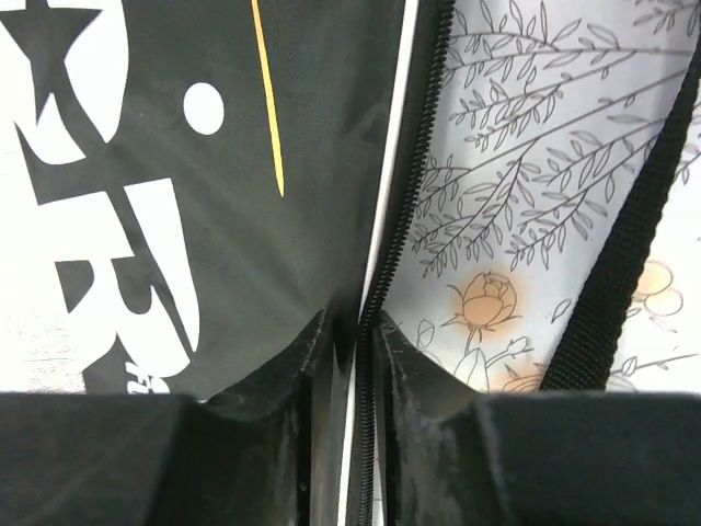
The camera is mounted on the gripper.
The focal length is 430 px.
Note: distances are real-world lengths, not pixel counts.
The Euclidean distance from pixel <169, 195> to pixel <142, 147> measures 2.2cm.
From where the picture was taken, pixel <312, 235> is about 15.2cm away.
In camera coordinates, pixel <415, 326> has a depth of 15.1cm.
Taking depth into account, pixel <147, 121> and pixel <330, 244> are 9.3cm apart.
